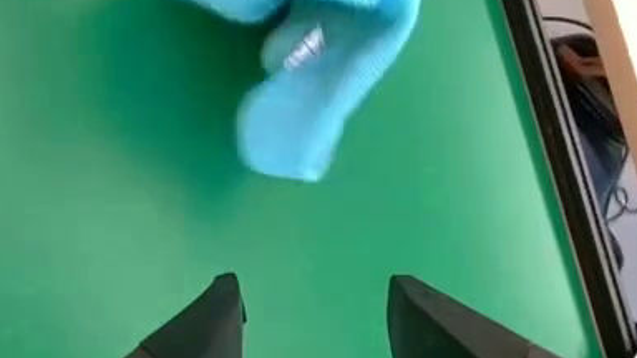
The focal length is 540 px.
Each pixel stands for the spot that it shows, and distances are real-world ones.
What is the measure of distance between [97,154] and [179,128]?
2.09 inches

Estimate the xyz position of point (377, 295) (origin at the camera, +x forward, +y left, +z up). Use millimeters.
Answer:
(368, -39, -80)

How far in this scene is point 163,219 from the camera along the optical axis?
30.4cm

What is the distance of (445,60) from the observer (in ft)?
1.502

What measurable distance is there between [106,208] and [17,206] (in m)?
0.046

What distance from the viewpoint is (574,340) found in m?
0.458

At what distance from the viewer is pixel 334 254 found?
358mm

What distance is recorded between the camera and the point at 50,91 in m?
0.290

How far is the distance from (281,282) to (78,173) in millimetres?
137

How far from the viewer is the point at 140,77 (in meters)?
0.319

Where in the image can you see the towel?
(312, 22)

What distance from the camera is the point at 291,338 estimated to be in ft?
1.072

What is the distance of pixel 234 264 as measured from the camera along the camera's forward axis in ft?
1.049

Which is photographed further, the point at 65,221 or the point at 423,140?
the point at 423,140

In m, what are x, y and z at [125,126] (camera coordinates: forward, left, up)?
(0.307, 0.113, 0.031)

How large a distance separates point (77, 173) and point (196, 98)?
0.088 m

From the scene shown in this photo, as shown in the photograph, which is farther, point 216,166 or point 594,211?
point 594,211

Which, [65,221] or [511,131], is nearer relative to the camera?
[65,221]
